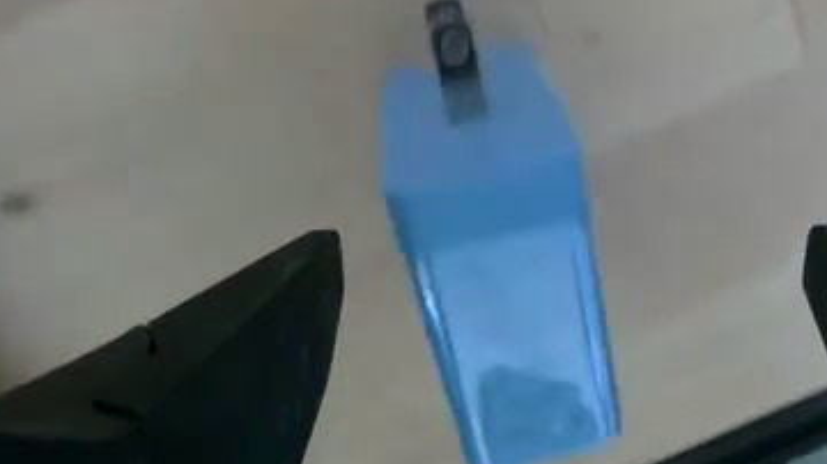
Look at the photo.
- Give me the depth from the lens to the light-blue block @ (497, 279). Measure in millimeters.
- 113 mm
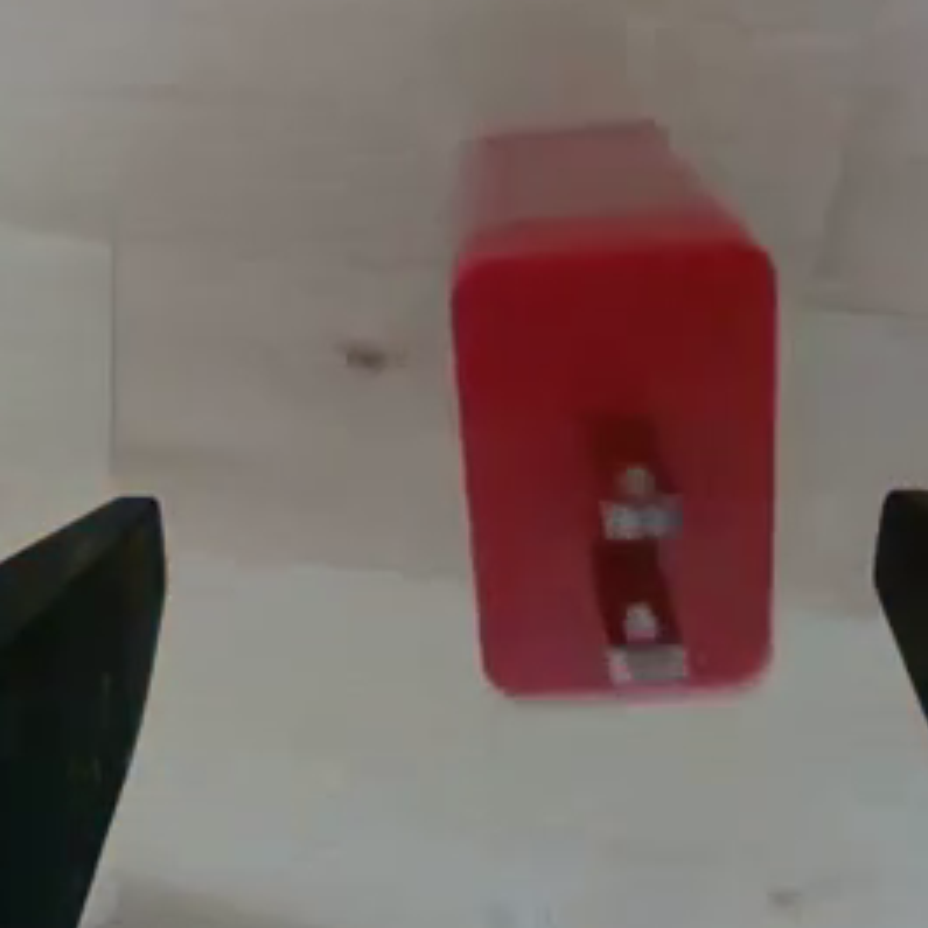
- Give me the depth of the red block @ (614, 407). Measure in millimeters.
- 93 mm
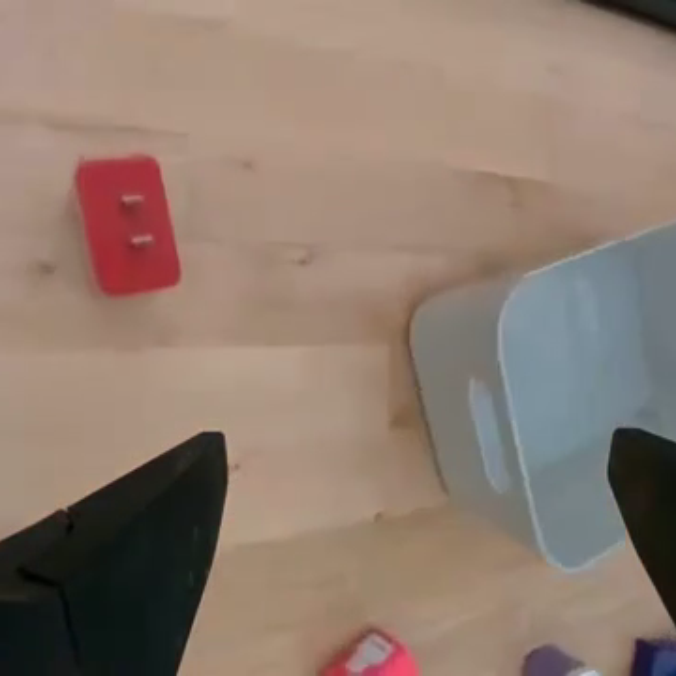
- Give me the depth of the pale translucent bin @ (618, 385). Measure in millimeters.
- 402 mm
